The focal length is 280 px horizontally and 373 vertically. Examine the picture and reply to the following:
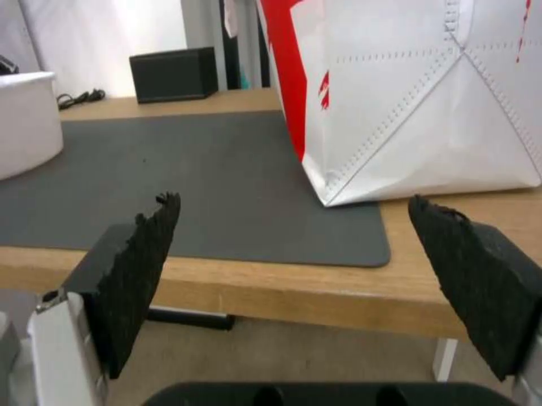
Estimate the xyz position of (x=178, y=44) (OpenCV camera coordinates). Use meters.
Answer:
(-0.285, -0.366, 0.835)

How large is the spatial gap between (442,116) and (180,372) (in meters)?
1.157

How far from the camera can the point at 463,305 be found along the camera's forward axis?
92mm

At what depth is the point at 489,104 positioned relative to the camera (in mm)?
218

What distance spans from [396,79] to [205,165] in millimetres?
238

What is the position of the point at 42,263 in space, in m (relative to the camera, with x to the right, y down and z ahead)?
(-0.205, 0.040, 0.244)

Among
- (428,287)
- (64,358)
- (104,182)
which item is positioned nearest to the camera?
(64,358)

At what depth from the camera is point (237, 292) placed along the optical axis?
0.632 feet

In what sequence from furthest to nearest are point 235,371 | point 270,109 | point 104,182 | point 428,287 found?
point 235,371, point 270,109, point 104,182, point 428,287

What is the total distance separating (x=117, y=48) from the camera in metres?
0.874

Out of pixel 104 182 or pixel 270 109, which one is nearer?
pixel 104 182

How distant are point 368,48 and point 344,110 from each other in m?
0.039

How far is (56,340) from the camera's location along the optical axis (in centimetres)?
6.4

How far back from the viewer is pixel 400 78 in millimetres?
216

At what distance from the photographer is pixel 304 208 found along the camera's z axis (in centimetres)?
25.2

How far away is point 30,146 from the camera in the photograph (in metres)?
0.400

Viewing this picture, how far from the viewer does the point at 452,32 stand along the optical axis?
0.202 metres

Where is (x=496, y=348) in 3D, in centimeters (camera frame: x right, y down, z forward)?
(6.5, 3.2, 7.9)

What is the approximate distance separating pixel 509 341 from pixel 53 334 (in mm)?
118

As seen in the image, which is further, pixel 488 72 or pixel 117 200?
pixel 117 200

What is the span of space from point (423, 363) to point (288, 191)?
109.8cm

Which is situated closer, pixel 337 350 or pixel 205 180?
pixel 205 180

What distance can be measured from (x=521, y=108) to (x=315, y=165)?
164mm
